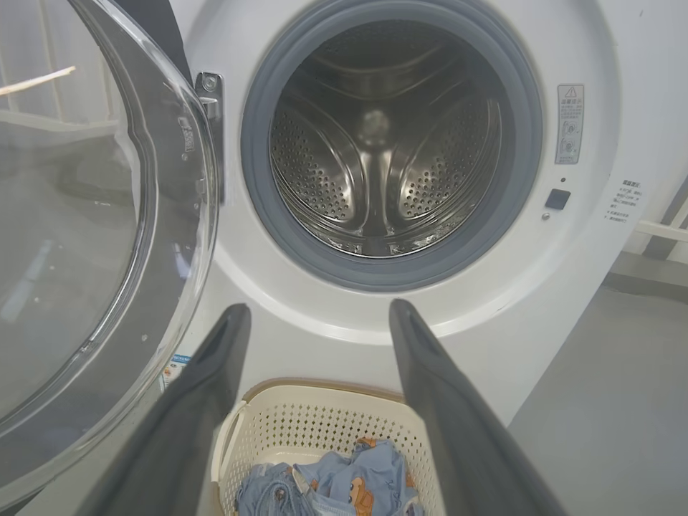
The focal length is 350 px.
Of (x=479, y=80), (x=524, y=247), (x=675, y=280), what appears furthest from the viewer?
(x=675, y=280)

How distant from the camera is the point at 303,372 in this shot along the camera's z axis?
0.523m

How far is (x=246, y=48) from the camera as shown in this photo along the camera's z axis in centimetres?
32.8

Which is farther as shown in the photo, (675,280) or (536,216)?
(675,280)

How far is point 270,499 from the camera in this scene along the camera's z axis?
0.437 m

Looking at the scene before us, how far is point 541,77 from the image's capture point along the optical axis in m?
0.341

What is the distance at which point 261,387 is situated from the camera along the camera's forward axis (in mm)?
493

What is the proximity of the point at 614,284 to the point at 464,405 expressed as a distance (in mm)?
1493

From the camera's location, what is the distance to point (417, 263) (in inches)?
17.99

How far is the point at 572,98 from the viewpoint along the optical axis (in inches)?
13.66

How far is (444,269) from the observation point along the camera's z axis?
449 mm

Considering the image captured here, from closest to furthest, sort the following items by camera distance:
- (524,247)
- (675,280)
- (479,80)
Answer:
(479,80) < (524,247) < (675,280)

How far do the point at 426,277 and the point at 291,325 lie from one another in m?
0.189

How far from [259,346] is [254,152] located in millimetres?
269

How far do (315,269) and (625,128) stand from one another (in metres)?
0.359

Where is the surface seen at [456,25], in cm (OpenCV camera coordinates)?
(10.2, -21.0, 31.6)

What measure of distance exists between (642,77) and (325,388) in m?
0.510

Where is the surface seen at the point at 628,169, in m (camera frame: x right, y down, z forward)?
(0.290, -0.090, 0.365)

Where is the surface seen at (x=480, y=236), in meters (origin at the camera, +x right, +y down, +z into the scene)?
(0.161, -0.024, 0.426)

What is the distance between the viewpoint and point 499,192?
1.325 feet

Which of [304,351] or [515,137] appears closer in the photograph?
[515,137]

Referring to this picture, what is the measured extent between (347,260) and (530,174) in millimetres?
231

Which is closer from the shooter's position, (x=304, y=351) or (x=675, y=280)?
(x=304, y=351)
